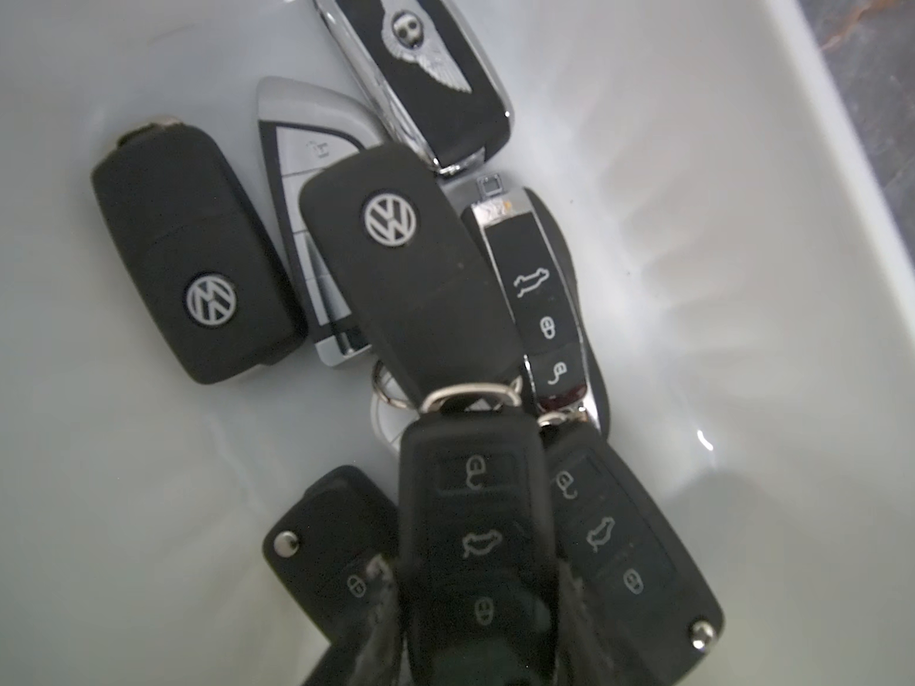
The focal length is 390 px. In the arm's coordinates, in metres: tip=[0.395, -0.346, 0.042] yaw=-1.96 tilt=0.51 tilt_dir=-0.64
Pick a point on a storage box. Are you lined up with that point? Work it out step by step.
Storage box: pixel (834, 365)
Where the gripper would land: (479, 578)
Gap right in the picture ≈ 0.086 m
Gap up in the picture ≈ 0.048 m
Picture right, in the arm's axes = (cos(yaw), sin(yaw)) = (cos(-1.96), sin(-1.96)) = (-0.379, -0.925)
Picture up, in the arm's axes = (-sin(yaw), cos(yaw)) = (0.925, -0.379)
Move = gap right · picture right + gap up · picture up = 0.086 · (-0.379, -0.925) + 0.048 · (0.925, -0.379) = (0.012, -0.098) m
Goal = tip + move = (0.395, -0.346) + (0.012, -0.098) = (0.407, -0.444) m
Length of the move = √(0.012² + (-0.098)²) = 0.099 m
Lined up (within 0.02 m)? 0.099 ≥ 0.02, so no
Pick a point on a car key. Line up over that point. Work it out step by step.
Car key: pixel (475, 529)
Where the gripper would land: (479, 578)
Gap right in the picture ≈ -0.002 m
Gap up in the picture ≈ 0.016 m
Picture right, in the arm's axes = (cos(yaw), sin(yaw)) = (cos(-1.96), sin(-1.96)) = (-0.379, -0.925)
Picture up, in the arm's axes = (-sin(yaw), cos(yaw)) = (0.925, -0.379)
Move = gap right · picture right + gap up · picture up = -0.002 · (-0.379, -0.925) + 0.016 · (0.925, -0.379) = (0.016, -0.004) m
Goal = tip + move = (0.395, -0.346) + (0.016, -0.004) = (0.411, -0.350) m
Length of the move = √(0.016² + (-0.004)²) = 0.016 m
Lined up to begin with (within 0.02 m)? 0.016 < 0.02, so yes
